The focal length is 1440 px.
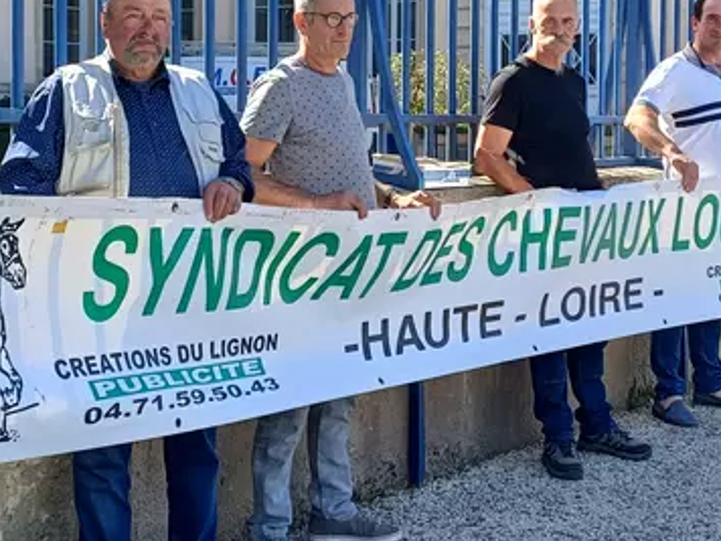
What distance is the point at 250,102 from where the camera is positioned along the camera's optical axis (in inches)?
181

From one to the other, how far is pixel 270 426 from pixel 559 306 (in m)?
1.51

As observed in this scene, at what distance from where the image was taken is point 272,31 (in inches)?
199

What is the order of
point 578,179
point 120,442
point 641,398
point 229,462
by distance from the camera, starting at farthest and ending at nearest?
point 641,398 → point 578,179 → point 229,462 → point 120,442

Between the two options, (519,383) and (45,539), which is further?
(519,383)

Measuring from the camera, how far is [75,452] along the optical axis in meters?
3.94

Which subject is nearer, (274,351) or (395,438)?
(274,351)

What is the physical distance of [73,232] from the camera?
387cm

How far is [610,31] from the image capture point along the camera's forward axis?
675cm

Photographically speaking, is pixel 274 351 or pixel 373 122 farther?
pixel 373 122

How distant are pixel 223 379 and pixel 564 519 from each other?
1.52 m

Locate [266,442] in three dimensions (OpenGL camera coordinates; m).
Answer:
(-0.29, -0.54, -4.62)

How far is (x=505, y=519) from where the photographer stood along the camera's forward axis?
516cm

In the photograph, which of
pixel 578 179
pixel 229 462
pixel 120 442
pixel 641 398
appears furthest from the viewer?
pixel 641 398

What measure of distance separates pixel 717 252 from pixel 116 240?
10.8 feet

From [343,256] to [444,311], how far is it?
2.05ft

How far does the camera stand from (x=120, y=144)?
3962mm

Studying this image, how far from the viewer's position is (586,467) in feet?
19.1

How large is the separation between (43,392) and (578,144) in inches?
105

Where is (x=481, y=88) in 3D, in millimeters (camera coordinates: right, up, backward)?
(499, 755, -5934)

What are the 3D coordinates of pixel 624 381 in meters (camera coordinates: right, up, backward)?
(1.24, -0.52, -6.74)

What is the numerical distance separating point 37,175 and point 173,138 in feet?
1.34

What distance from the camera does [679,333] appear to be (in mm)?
6612
